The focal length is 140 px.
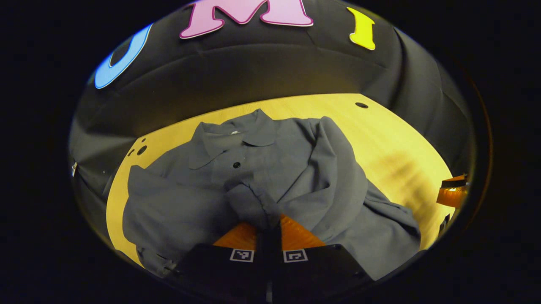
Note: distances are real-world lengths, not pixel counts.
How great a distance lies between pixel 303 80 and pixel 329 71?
108 millimetres

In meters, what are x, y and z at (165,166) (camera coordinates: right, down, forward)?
(-0.234, 0.030, 0.238)

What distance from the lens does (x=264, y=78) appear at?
35.6cm

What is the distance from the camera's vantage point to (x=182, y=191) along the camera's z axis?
19.3 cm

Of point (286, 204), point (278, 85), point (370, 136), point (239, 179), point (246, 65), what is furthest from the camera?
point (278, 85)

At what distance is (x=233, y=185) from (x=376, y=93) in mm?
691

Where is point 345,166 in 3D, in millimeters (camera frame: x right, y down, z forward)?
(113, 20, 179)

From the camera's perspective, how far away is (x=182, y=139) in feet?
1.092

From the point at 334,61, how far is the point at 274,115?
12.33 inches

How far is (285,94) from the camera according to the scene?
0.433 m

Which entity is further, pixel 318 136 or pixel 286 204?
pixel 318 136

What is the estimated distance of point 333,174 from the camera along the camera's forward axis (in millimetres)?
171

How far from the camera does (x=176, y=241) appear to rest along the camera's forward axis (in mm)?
119

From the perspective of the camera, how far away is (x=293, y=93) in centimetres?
43.2

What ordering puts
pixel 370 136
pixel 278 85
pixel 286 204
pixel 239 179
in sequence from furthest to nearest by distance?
pixel 278 85 → pixel 370 136 → pixel 239 179 → pixel 286 204

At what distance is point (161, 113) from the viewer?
1.152 ft

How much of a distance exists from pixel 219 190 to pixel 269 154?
0.368 ft

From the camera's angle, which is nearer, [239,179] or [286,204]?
[286,204]

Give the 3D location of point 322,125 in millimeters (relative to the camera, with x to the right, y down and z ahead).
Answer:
(104, -67, 247)

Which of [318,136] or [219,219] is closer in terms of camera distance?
[219,219]

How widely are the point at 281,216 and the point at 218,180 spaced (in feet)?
0.429

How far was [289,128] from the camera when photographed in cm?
28.4

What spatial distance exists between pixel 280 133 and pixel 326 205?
0.193 metres
